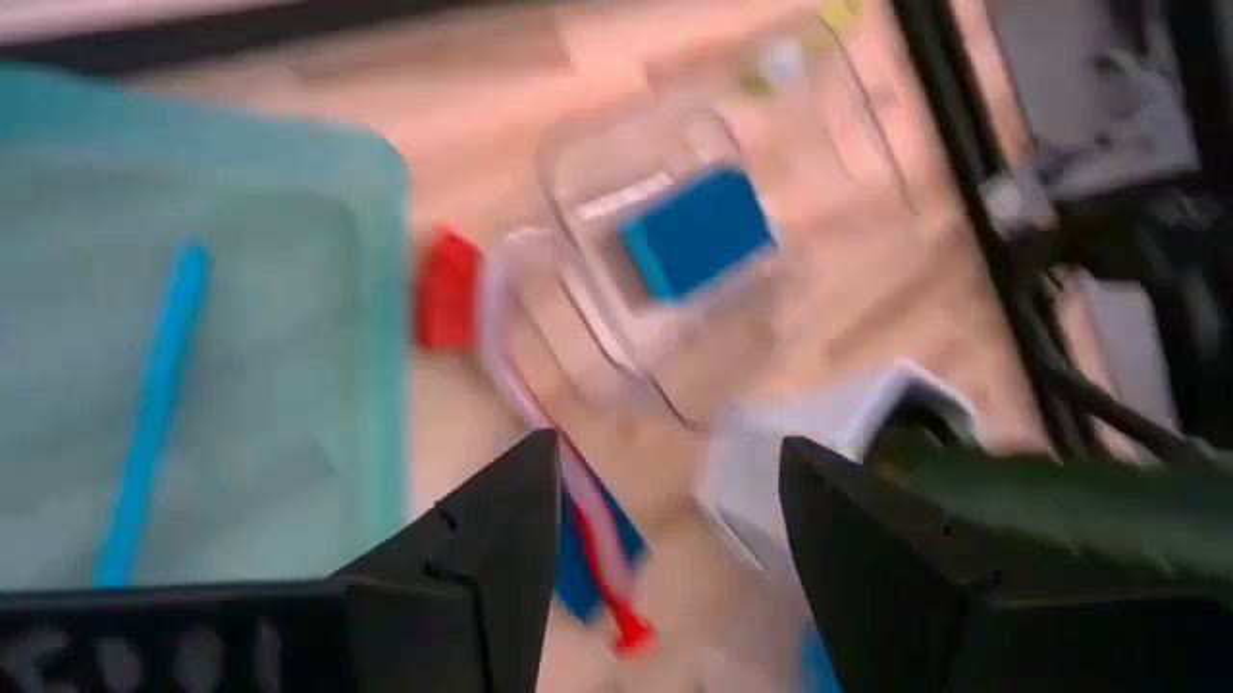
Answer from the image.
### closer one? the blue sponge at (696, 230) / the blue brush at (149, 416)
That would be the blue brush.

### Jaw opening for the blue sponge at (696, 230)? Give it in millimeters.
Something like 72 millimeters.

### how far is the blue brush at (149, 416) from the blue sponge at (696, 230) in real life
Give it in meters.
Somewhere around 0.353 meters.

